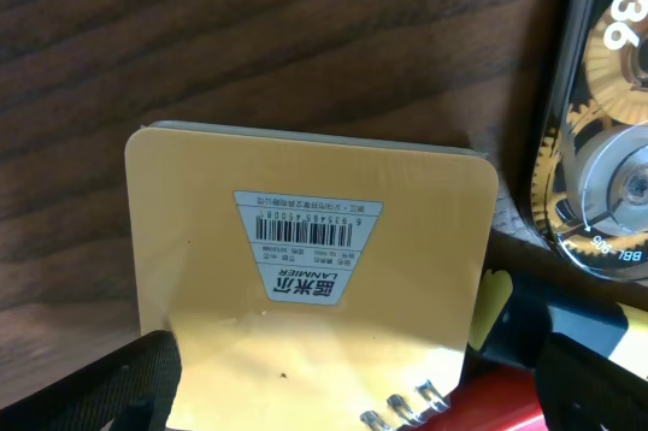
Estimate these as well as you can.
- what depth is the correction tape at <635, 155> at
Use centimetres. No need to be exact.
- 9 cm.
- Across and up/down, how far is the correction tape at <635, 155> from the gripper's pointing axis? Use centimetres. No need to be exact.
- Right by 6 cm, up by 5 cm.
